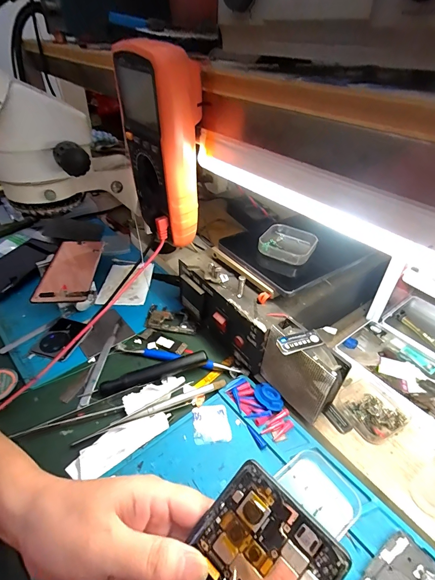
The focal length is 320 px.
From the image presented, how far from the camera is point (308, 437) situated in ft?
1.06

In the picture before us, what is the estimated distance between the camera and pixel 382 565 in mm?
241

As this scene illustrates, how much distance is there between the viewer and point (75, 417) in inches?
12.94

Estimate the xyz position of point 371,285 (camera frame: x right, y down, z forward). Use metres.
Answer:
(0.210, -0.006, 0.432)

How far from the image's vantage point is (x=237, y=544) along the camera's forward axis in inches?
7.44

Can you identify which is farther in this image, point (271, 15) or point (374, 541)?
point (374, 541)

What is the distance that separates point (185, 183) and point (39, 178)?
18.3cm

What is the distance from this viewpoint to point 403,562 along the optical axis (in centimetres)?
24.2

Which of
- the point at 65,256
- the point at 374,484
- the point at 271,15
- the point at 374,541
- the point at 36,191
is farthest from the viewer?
the point at 65,256

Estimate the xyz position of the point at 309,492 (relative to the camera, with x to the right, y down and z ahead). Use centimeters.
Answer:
(8.2, 18.0, 28.1)

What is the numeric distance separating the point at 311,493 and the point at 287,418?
0.231 feet

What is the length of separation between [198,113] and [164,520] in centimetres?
31.8

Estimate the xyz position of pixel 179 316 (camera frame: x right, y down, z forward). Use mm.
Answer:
(-56, 39, 463)

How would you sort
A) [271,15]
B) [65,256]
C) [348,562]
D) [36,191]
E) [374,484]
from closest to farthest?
1. [348,562]
2. [271,15]
3. [374,484]
4. [36,191]
5. [65,256]

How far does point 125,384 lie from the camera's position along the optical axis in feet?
1.17

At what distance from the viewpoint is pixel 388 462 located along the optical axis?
0.31 m

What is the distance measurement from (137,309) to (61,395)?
15.3 centimetres

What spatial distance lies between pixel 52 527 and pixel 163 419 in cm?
15.2

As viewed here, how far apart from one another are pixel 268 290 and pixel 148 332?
180 mm

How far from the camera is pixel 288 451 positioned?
310 mm

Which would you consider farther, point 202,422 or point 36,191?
point 36,191

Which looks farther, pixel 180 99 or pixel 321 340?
pixel 321 340

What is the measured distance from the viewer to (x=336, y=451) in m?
0.32
